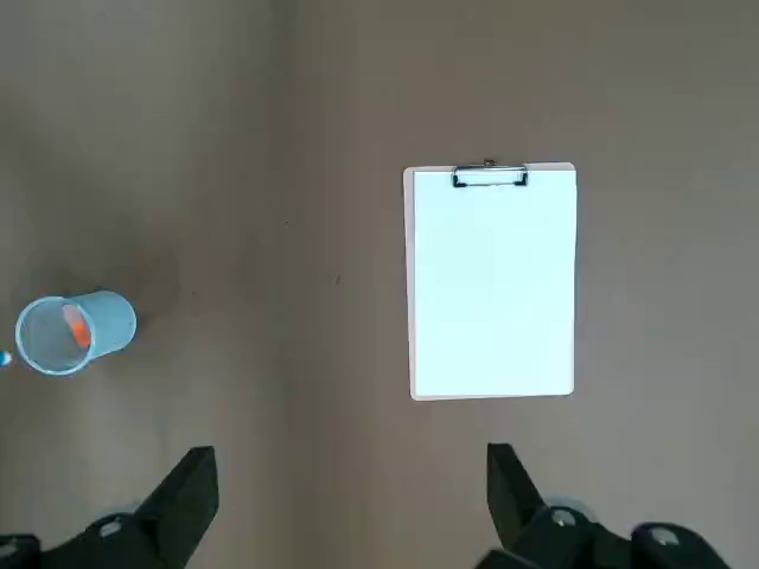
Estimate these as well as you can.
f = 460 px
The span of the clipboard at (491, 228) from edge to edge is 22.3cm.
